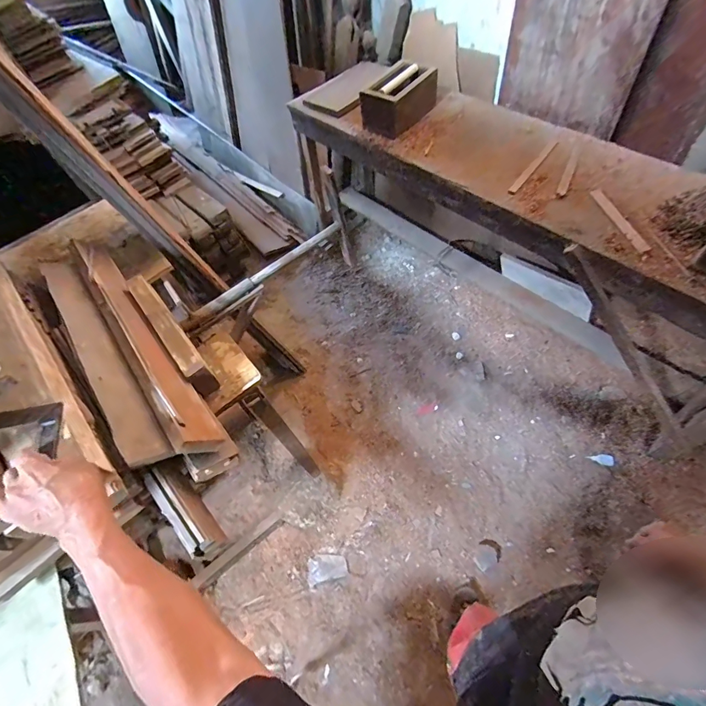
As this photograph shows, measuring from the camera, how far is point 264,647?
4.004 ft

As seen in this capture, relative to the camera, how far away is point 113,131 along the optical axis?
155.0 centimetres

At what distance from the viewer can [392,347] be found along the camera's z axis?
173.6 centimetres

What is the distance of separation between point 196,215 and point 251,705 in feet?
5.894

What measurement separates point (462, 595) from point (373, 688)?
1.205 ft

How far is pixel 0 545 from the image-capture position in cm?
49.8

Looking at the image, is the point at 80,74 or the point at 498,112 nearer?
the point at 498,112

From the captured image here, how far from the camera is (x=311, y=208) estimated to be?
2095mm

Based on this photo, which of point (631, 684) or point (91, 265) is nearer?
point (631, 684)

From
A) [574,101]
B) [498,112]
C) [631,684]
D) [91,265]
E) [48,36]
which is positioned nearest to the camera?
[631,684]

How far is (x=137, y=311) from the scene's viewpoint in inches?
32.50

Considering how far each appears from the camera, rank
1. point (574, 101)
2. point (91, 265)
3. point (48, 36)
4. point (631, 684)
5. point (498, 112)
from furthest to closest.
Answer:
1. point (48, 36)
2. point (498, 112)
3. point (574, 101)
4. point (91, 265)
5. point (631, 684)

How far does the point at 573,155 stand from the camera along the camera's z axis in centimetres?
111.6

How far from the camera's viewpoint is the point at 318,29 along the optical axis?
158.9cm

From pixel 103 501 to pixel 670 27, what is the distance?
154.5 cm

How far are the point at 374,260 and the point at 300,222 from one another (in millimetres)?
527

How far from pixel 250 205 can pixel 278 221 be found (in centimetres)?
20.1

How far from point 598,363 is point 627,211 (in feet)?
2.223

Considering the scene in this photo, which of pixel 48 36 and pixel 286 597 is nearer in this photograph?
pixel 286 597

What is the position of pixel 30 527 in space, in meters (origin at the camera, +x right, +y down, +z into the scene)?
(-0.358, 0.193, 0.429)

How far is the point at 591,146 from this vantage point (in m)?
1.134

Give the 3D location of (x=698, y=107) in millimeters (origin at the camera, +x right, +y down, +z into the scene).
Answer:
(932, -664, 1044)

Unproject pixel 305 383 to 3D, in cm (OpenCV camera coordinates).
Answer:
(-20.5, 13.3, 165.6)
